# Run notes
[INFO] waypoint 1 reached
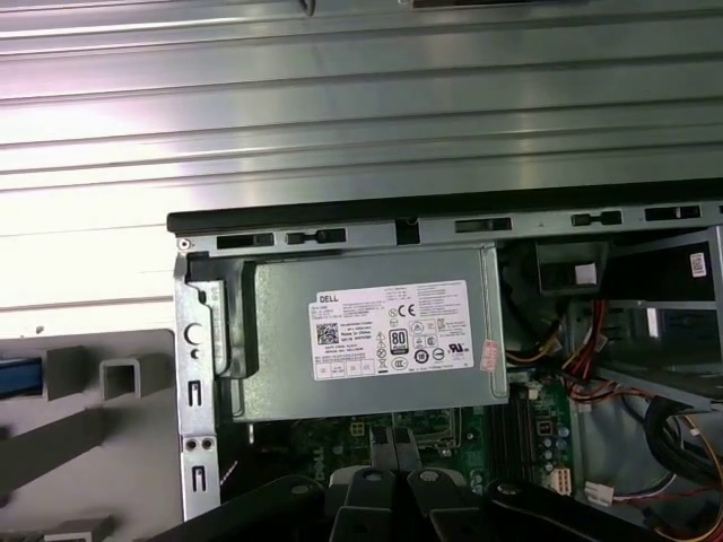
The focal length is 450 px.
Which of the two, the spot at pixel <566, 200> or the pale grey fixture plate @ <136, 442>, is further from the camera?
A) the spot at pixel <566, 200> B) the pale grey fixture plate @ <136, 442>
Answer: B
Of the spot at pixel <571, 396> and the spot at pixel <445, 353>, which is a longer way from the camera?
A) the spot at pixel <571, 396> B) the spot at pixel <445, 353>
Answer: A
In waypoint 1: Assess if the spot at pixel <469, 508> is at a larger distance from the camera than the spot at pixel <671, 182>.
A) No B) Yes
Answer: A
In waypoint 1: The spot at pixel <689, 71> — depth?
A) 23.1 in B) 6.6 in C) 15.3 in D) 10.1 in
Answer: C
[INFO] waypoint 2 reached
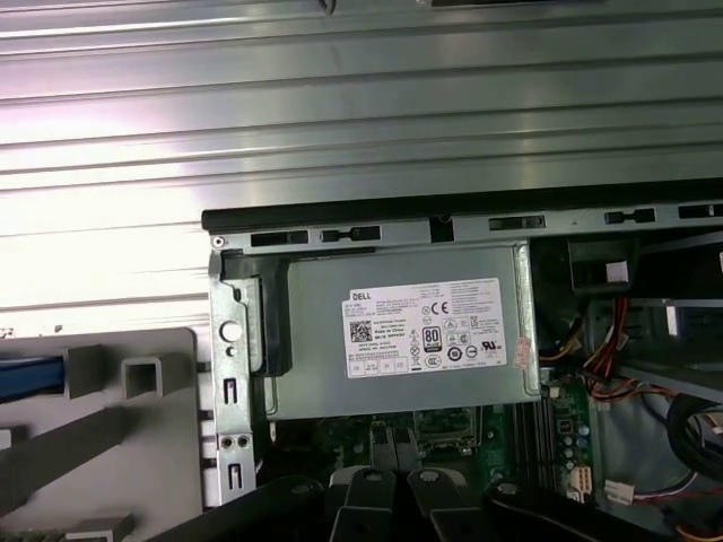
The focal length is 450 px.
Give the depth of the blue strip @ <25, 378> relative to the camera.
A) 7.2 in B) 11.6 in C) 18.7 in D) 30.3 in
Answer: B
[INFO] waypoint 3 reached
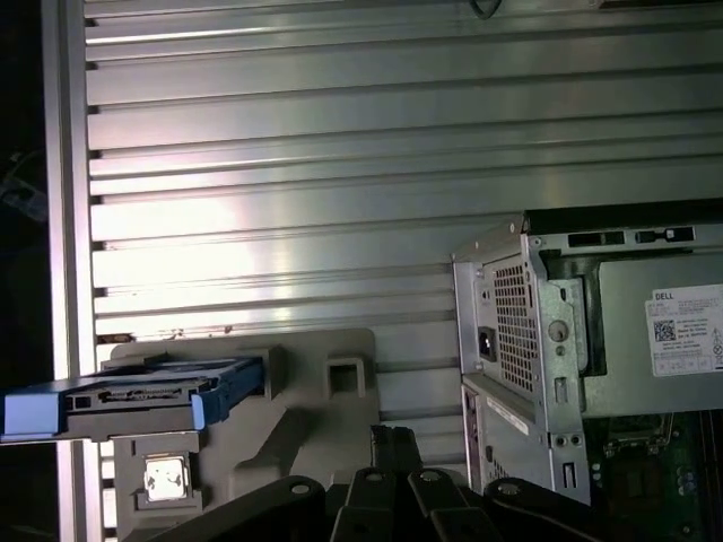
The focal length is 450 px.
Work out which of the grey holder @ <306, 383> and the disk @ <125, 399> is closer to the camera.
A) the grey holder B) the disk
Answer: B
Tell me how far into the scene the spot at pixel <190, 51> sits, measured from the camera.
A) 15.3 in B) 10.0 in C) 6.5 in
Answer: A
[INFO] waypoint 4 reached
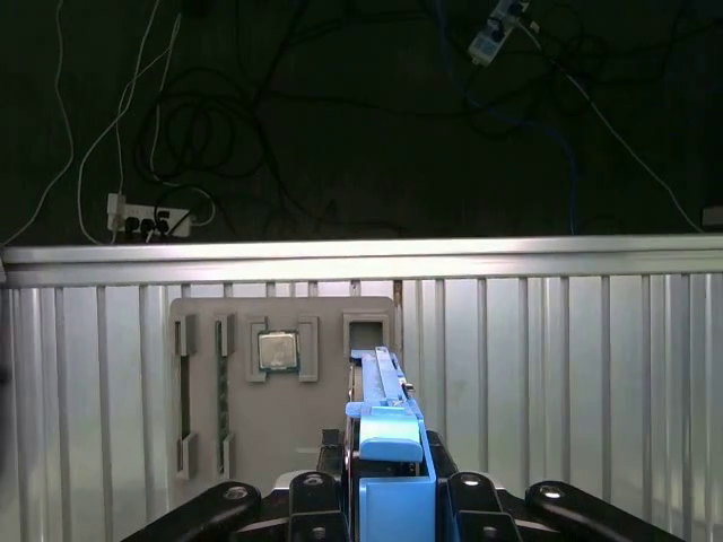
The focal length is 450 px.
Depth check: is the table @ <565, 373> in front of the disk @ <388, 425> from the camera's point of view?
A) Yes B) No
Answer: B
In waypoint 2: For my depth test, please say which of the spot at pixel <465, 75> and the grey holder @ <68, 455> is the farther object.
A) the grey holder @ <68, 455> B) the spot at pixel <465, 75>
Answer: B
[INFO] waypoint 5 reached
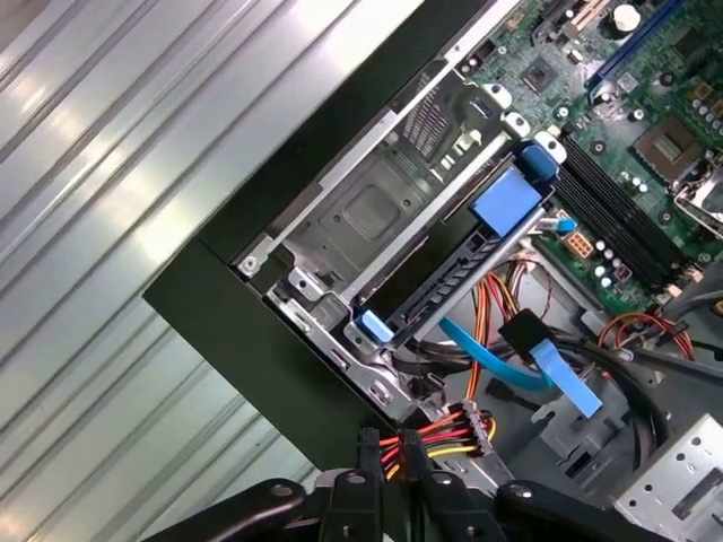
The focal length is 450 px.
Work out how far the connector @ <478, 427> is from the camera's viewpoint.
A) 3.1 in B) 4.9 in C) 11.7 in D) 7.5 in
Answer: D
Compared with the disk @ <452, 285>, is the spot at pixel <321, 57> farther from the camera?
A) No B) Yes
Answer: B
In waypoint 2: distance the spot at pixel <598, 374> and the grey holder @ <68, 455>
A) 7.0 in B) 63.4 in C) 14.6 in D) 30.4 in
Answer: C
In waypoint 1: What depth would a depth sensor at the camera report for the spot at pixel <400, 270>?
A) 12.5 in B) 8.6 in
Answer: B
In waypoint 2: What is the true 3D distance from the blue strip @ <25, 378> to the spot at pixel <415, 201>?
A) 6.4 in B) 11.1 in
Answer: B
